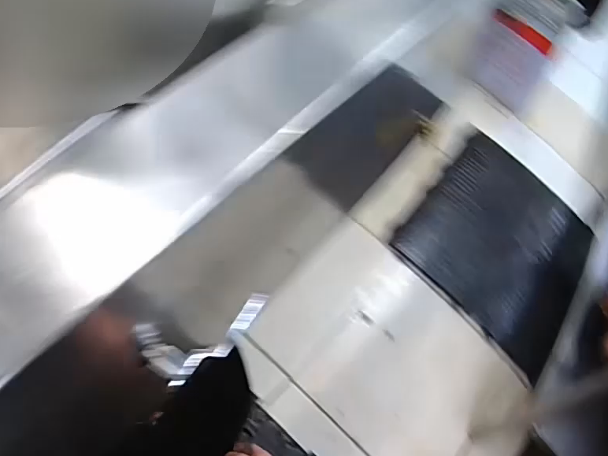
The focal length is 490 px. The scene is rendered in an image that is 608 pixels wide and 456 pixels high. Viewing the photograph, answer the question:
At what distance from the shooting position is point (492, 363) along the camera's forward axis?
1027 millimetres

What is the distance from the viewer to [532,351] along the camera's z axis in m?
1.07

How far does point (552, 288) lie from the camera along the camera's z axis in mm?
1184

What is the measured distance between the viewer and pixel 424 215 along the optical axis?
4.308 feet

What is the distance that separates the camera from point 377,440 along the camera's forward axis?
932mm

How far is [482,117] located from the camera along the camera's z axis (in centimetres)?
157.4

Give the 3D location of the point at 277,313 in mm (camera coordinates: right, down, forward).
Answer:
(-55, 178, 1010)

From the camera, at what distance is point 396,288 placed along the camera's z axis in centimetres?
112.4

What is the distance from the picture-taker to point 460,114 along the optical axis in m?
1.53

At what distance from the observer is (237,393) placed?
744 mm
